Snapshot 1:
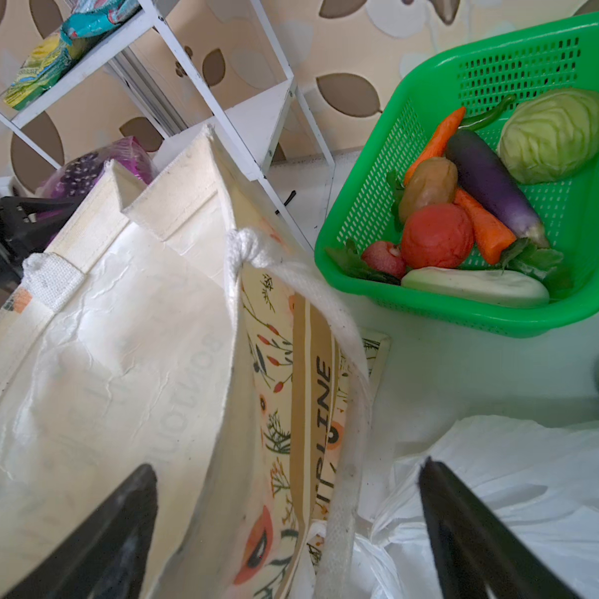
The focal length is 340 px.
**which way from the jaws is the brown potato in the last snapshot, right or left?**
right

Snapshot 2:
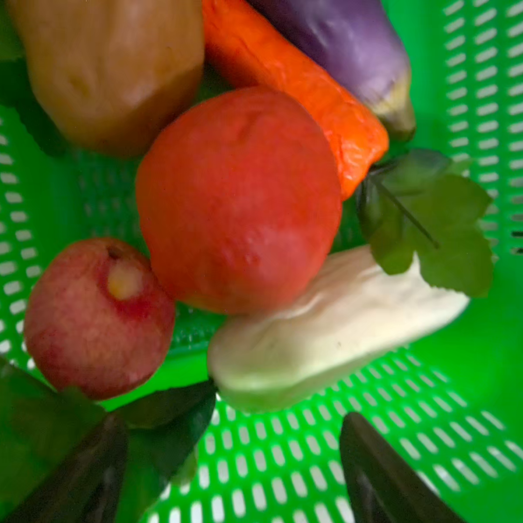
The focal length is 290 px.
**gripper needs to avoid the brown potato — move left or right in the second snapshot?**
right

